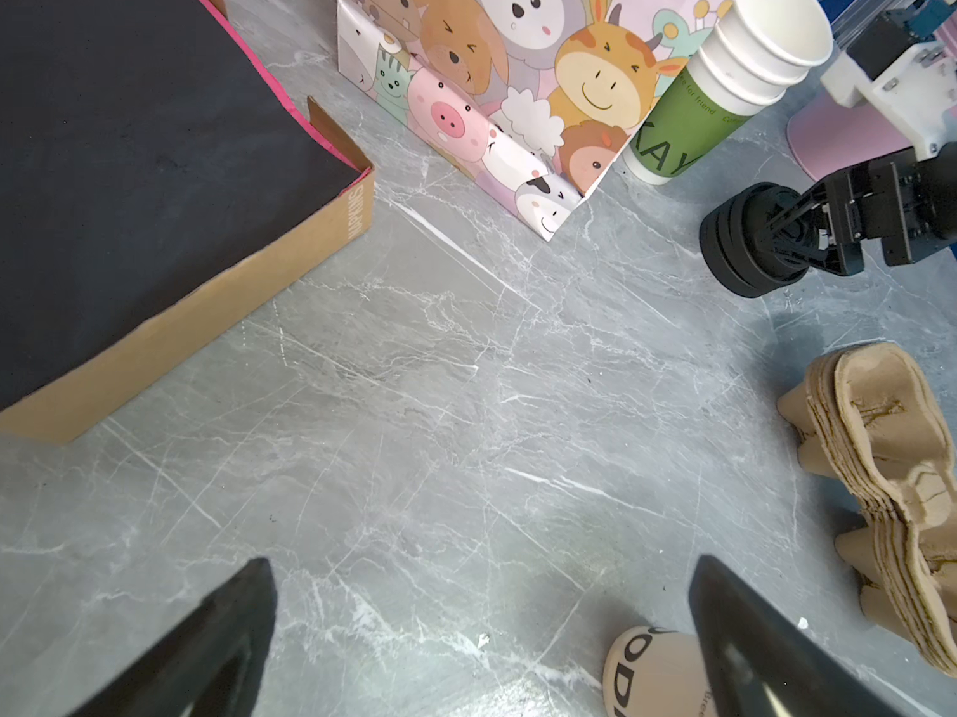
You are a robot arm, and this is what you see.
Horizontal and vertical move so the jaws point at the cup located at (654,676), in inches? Tell me briefly.
Roughly 3.5 inches right and 6.4 inches down.
